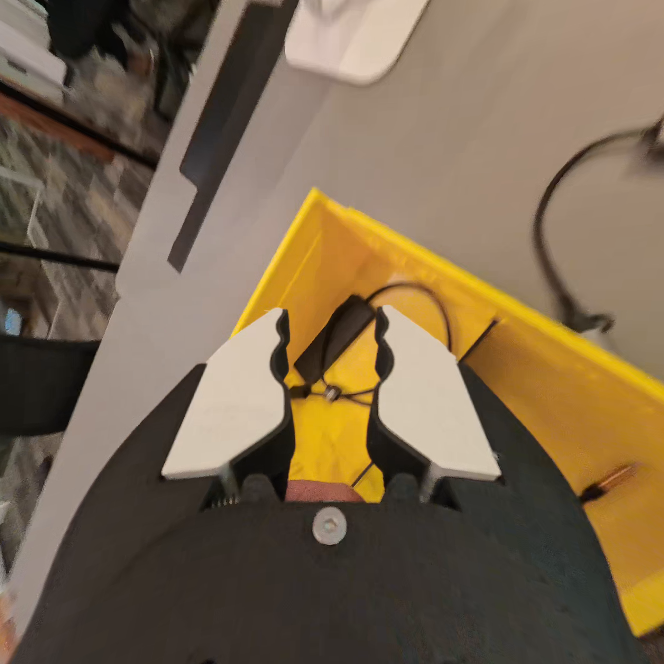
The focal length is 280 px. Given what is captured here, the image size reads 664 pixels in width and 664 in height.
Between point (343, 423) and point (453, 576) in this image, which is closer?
point (453, 576)

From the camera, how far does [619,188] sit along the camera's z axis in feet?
0.625

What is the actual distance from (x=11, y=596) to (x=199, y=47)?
7.689ft

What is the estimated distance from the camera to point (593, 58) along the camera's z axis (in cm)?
20.0

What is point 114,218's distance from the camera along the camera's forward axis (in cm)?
205.4

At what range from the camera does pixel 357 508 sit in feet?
0.167

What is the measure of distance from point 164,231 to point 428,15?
451 millimetres

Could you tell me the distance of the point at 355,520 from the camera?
0.162 ft

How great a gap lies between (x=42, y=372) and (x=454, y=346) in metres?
1.088

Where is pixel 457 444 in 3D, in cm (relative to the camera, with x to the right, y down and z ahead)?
(3.0, 2.7, 6.7)

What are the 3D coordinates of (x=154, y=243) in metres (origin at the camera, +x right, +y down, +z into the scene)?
(-0.313, -0.156, 0.491)

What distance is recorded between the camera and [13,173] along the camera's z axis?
8.760 feet

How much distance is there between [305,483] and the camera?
219 millimetres

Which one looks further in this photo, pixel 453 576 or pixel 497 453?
pixel 497 453

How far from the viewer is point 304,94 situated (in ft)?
1.087

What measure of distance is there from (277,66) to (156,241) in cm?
32.6

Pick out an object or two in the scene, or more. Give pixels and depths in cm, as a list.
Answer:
- thin black lead (448, 328): 23.1 cm
- yellow bin (424, 251): 15.4 cm
- copper-tipped plug (607, 485): 18.3 cm
- black hub (334, 341): 28.9 cm

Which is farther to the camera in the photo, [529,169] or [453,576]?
[529,169]
